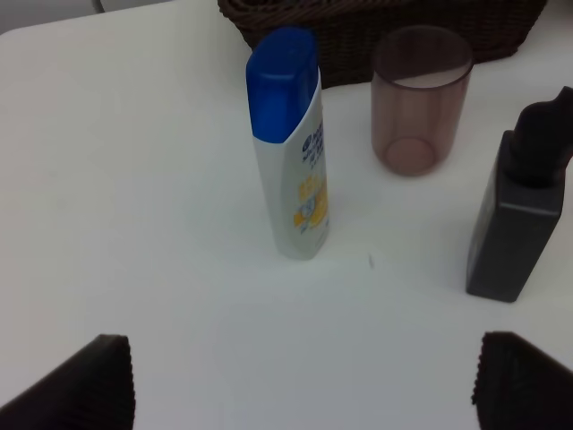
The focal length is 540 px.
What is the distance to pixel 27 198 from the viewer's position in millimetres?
478

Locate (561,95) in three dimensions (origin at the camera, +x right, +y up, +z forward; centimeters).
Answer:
(13.9, 5.9, 27.7)

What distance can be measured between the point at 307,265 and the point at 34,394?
338 mm

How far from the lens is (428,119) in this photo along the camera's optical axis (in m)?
0.392

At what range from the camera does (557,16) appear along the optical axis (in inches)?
22.02

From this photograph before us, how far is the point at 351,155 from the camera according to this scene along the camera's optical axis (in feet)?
1.572

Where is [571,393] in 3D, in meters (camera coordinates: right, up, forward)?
(0.046, -0.029, 0.088)

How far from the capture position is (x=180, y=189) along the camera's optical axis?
0.472 metres

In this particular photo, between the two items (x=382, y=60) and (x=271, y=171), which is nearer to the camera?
(x=271, y=171)

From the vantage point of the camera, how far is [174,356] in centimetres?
38.6

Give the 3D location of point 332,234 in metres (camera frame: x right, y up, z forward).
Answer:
(0.037, -0.018, 0.434)

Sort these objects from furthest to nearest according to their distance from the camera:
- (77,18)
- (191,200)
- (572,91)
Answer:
(77,18)
(191,200)
(572,91)

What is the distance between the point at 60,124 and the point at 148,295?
0.709 feet

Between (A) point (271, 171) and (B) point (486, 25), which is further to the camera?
(B) point (486, 25)

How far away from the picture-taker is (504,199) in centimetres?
29.9

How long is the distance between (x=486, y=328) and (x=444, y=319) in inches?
1.11

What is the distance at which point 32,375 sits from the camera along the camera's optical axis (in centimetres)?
38.5

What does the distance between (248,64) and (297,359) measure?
20.1cm

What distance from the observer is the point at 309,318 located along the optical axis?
1.296ft

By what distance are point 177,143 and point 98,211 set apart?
95 mm

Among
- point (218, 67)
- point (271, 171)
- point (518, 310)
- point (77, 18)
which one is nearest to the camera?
point (271, 171)

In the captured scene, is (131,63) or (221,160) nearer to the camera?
(221,160)

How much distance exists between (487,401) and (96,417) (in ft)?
0.244
